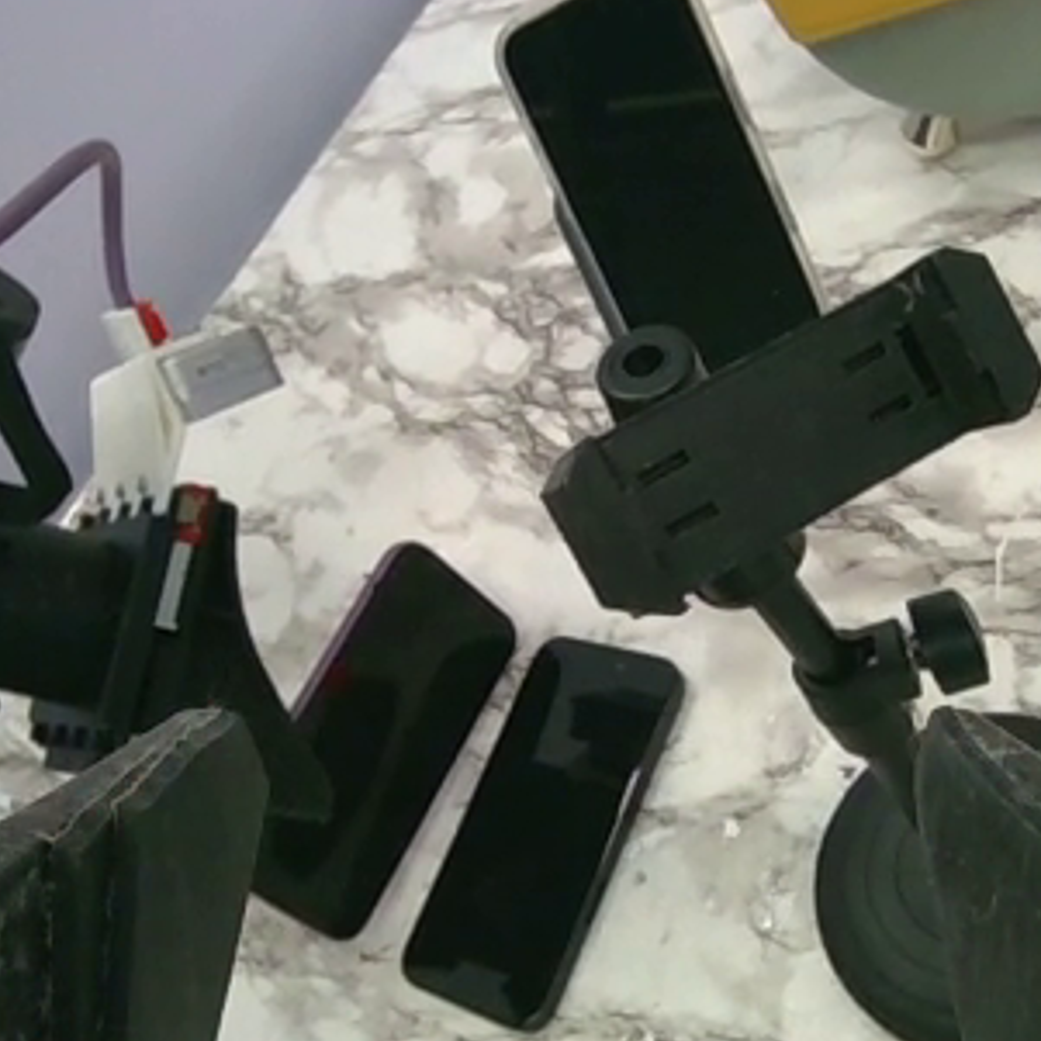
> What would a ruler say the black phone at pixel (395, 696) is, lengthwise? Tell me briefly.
Around 14.5 cm, longest side.
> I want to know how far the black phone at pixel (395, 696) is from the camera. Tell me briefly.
That's 53.6 cm.
